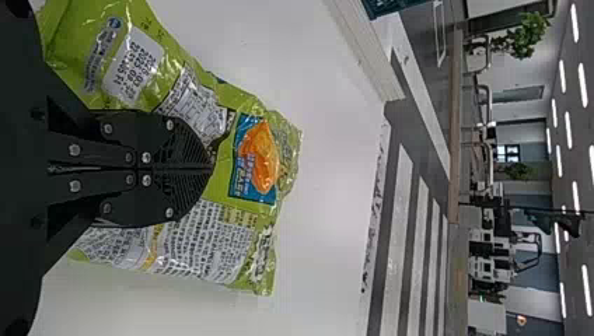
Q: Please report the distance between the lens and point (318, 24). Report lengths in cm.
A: Around 42.6 centimetres.
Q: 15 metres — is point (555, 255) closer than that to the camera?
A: Yes.
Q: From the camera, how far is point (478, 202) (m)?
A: Around 6.368 metres.
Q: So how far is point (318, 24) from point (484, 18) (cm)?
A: Around 987.9 centimetres.
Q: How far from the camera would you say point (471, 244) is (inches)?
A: Around 315.6 inches.
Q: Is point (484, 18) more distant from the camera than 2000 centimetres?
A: No.
